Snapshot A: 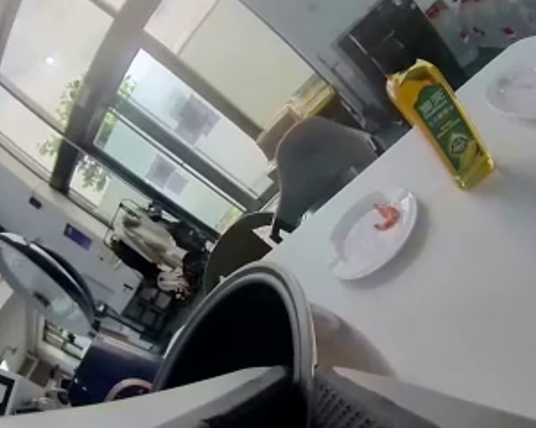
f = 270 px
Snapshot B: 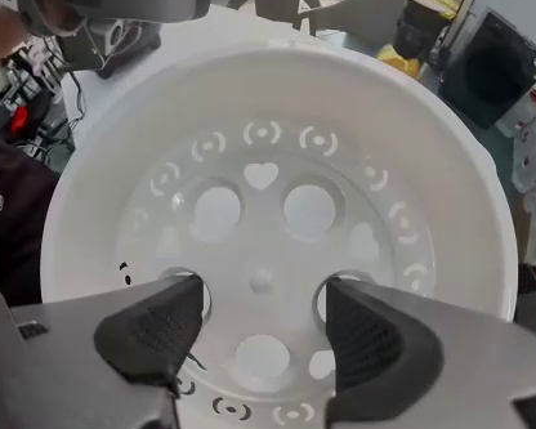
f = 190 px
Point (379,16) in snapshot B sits 0.55 meters from the camera.
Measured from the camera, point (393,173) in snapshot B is 0.26 meters away.
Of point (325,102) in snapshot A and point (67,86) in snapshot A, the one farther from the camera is point (67,86) in snapshot A.
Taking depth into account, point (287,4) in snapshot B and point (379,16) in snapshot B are 0.60 meters apart.
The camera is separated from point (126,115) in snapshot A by 3.55 meters.
